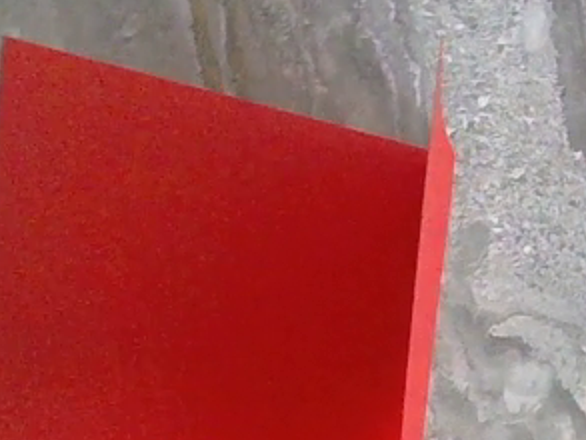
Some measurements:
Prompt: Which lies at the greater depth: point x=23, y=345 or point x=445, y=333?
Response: point x=445, y=333

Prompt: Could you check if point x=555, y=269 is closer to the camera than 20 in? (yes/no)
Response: yes

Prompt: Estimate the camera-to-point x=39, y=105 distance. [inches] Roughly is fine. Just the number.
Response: 4

